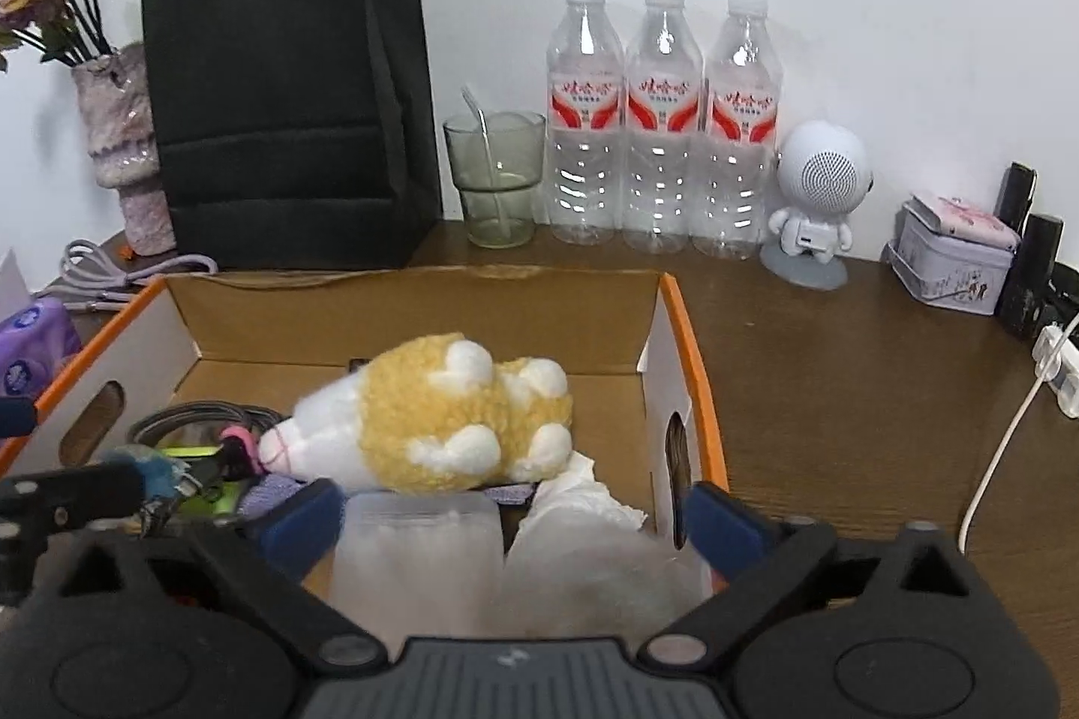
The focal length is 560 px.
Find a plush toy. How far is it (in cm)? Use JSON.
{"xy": [428, 417], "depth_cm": 19.1}
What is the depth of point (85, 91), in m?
0.400
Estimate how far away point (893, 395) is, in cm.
30.9
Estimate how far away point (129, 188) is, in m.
0.482
